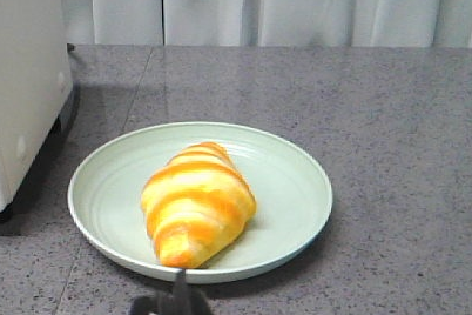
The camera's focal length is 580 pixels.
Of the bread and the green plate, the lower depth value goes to the bread.
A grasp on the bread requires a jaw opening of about 8 cm.
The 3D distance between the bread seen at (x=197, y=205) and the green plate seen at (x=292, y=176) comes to 11 cm.
